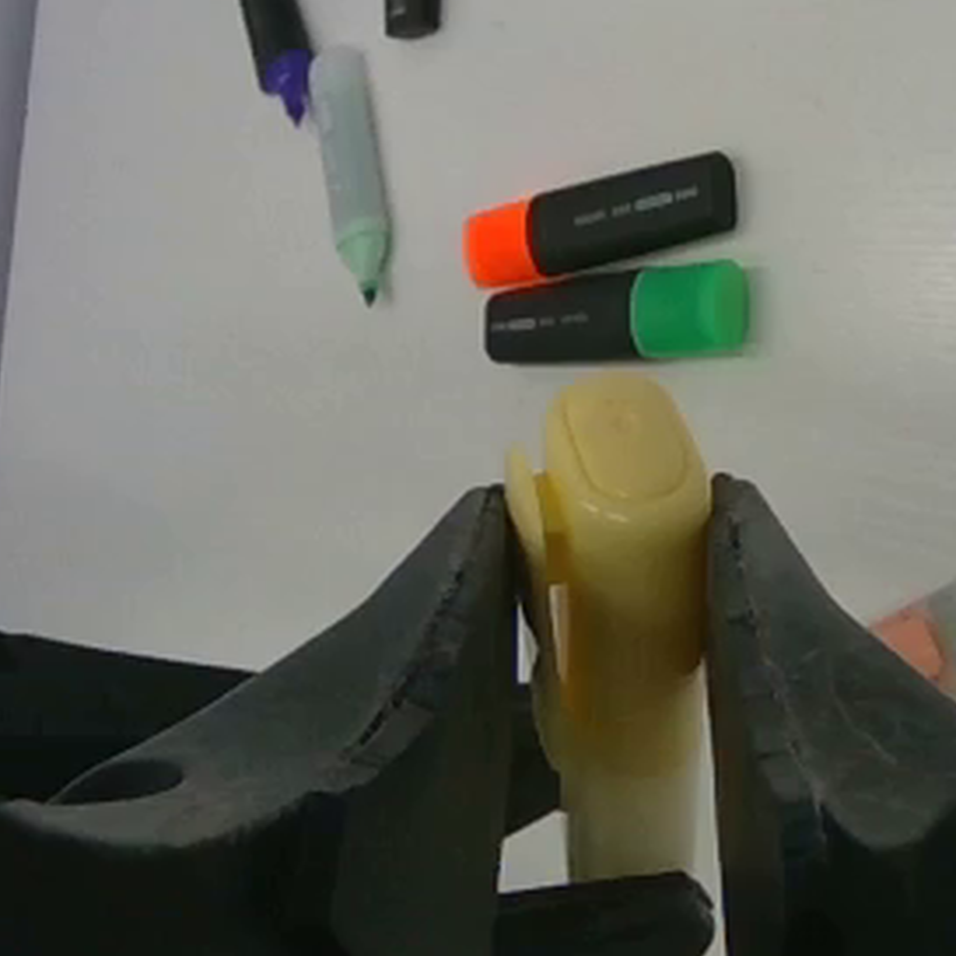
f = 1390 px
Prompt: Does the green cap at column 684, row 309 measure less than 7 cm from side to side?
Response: yes

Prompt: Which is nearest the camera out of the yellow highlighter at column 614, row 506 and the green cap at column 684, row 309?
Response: yellow highlighter

